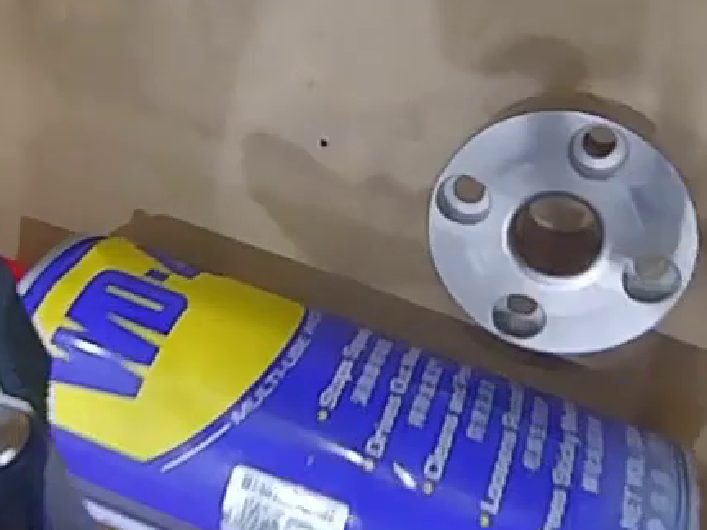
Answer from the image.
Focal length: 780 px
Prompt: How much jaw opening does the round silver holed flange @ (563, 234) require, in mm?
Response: Probably around 57 mm.

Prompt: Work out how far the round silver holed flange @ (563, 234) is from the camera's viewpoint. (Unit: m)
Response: Approximately 0.173 m.

